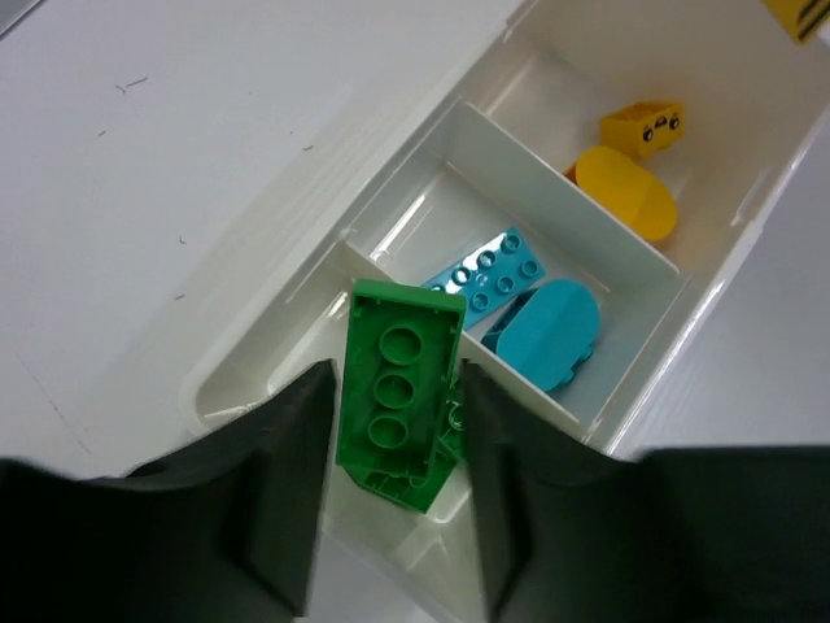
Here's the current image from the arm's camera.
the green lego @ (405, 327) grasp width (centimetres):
3
